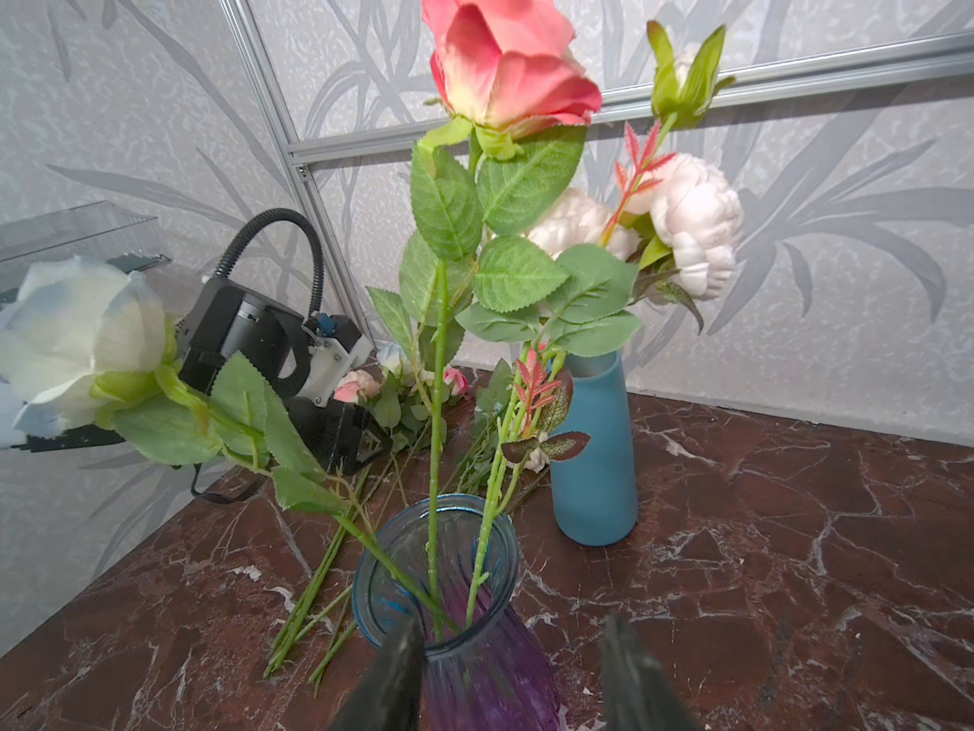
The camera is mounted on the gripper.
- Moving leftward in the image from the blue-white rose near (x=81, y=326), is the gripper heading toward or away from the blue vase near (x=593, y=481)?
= away from
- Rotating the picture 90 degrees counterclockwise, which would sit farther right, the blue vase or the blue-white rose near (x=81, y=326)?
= the blue vase
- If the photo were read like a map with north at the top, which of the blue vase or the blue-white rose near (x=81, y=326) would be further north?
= the blue-white rose
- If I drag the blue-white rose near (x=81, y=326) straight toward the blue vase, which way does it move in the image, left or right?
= right
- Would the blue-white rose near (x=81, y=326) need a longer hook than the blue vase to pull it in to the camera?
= no
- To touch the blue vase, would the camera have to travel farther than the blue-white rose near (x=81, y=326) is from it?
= yes
